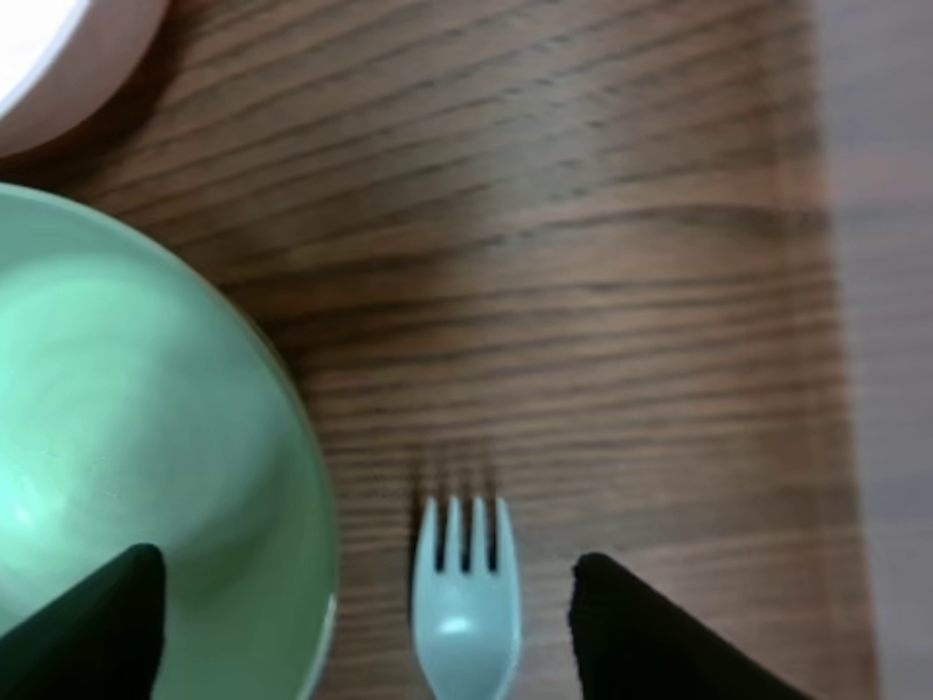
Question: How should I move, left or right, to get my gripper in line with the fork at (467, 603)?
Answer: Right, judging by the image.

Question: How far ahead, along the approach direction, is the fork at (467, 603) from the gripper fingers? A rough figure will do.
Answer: The fork at (467, 603): 3 cm.

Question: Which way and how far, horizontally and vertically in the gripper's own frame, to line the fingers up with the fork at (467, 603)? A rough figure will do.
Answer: It's 2 cm to the right and 4 cm down in the gripper's frame.

